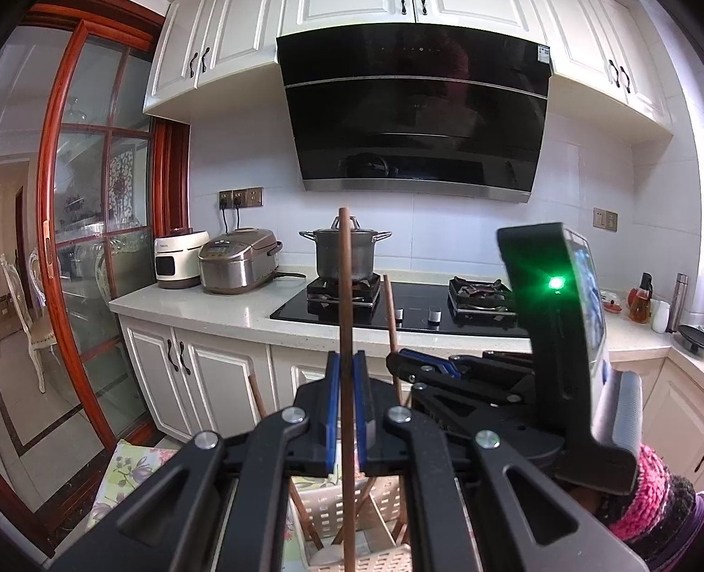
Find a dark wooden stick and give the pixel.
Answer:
(346, 283)

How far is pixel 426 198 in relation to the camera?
1096 millimetres

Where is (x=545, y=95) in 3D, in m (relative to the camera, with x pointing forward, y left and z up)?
(0.611, -0.649, 0.638)

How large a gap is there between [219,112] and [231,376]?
1.221 meters

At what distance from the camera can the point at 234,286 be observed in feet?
3.135

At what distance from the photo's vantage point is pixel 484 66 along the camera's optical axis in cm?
61.7

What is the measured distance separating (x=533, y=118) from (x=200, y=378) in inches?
57.65

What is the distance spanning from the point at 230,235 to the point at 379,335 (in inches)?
27.46

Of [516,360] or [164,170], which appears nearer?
[516,360]

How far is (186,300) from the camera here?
89.3 cm

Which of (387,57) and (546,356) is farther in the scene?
(387,57)

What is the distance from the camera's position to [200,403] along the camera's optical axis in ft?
2.901

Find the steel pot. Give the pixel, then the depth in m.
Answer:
[362,255], 0.866 m

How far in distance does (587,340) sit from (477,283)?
37.61 inches

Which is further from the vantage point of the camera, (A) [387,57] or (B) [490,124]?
(B) [490,124]

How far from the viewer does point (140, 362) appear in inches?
36.00

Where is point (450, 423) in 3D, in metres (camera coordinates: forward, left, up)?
(0.102, -0.041, -0.057)

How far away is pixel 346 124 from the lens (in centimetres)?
87.0

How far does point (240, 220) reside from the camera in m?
1.278

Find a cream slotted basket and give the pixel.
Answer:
[371,564]
